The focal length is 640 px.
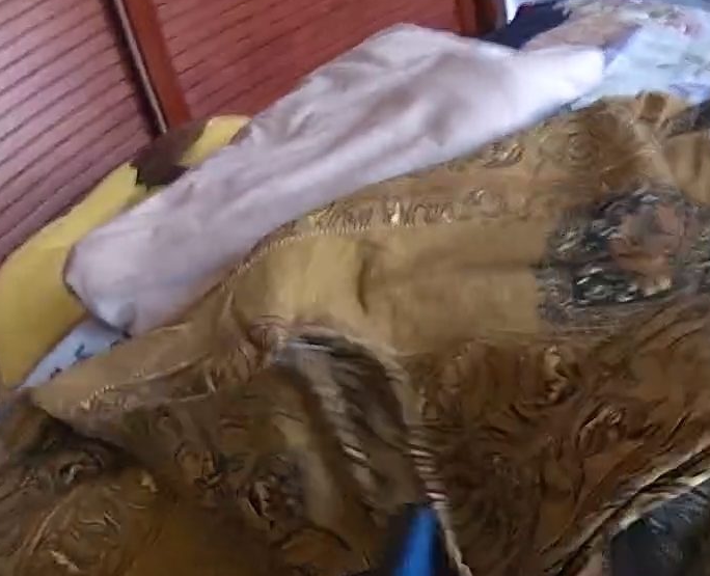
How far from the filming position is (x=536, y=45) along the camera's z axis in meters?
1.028

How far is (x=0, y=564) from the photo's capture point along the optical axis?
19.6 centimetres

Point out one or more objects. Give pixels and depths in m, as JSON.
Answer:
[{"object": "folded white cloth", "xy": [348, 137], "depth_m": 0.312}, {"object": "gold patterned cloth", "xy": [537, 345], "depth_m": 0.203}]

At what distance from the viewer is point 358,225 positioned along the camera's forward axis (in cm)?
24.7

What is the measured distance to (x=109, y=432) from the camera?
21.6cm

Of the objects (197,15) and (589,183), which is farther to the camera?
(197,15)

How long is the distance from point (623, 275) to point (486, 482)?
9.9 centimetres

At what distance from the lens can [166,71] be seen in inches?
31.33

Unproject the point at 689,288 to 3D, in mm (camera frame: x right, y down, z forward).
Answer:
(117, -2, 204)

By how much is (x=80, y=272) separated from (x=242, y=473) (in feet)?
0.537

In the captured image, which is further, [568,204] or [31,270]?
[31,270]

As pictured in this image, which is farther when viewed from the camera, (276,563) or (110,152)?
(110,152)

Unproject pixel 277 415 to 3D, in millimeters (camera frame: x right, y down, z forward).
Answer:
(-25, 38, 194)

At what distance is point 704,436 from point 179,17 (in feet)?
2.712

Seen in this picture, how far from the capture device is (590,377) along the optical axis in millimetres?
184

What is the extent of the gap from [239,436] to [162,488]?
33mm

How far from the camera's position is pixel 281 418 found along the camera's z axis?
0.634 ft

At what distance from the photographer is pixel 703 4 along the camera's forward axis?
167.0 cm
